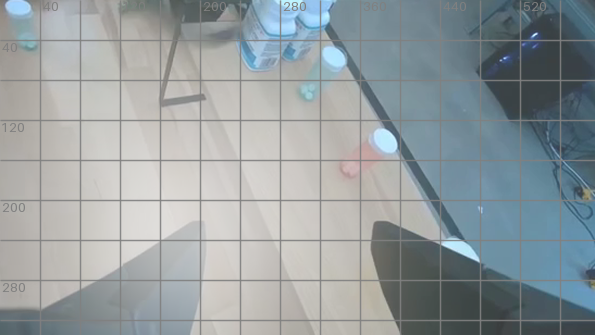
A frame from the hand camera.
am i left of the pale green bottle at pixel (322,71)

Yes

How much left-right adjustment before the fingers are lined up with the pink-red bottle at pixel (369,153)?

Probably 10.4 cm to the right.

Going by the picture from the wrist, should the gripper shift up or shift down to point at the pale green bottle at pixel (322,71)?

Shift up.

